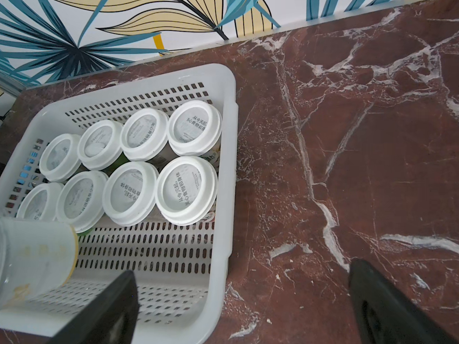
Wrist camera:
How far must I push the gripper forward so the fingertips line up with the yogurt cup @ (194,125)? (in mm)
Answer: 205 millimeters.
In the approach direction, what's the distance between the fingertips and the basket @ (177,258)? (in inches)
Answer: Estimated 5.7 inches.
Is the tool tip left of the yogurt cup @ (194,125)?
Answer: No.
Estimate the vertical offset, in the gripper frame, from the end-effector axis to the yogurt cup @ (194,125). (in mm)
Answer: Move 31 millimeters down.
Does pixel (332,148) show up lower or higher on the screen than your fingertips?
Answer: Pixel (332,148) is higher in the image.
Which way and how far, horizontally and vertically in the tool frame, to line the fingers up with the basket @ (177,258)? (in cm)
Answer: It's 8.7 centimeters left and 18.0 centimeters down.
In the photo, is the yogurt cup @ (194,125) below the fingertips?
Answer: No.
